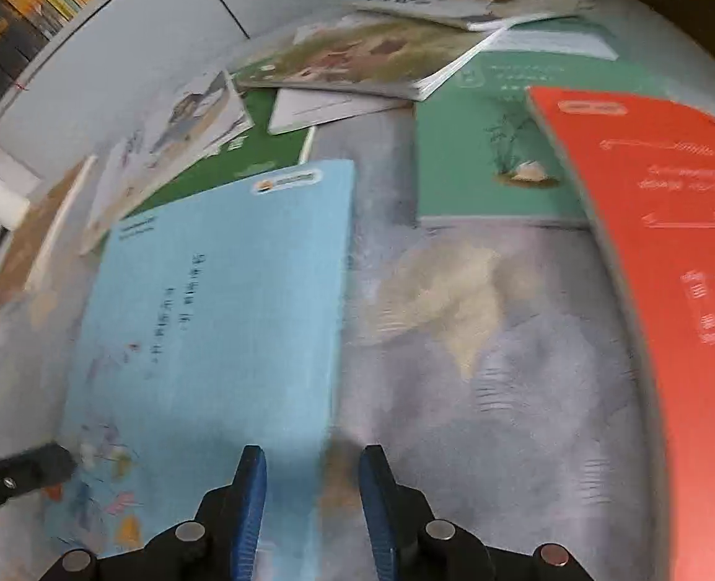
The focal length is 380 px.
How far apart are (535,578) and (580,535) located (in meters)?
0.043

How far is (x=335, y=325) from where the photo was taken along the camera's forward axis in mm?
139

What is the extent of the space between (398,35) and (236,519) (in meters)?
0.304

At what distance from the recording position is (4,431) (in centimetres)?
19.6

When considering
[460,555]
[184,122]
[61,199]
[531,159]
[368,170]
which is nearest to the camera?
[460,555]

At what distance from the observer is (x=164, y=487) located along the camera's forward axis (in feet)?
0.347

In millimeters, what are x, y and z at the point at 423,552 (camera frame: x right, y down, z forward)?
(16, 56, 69)

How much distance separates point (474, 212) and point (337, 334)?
0.244 ft

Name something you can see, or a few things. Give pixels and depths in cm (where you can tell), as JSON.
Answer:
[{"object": "red book", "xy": [693, 307]}, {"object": "green book", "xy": [495, 170], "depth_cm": 15.7}]

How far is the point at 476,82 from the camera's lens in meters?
0.191

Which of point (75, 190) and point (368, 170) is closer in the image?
point (368, 170)

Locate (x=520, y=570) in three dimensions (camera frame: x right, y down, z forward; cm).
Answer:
(3.9, 5.8, 6.2)

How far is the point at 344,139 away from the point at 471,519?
0.632 ft

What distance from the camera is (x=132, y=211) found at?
23.7 centimetres

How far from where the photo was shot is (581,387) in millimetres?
109

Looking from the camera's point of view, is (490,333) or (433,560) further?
(490,333)

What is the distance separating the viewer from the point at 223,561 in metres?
0.059

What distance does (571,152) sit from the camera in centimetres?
14.0
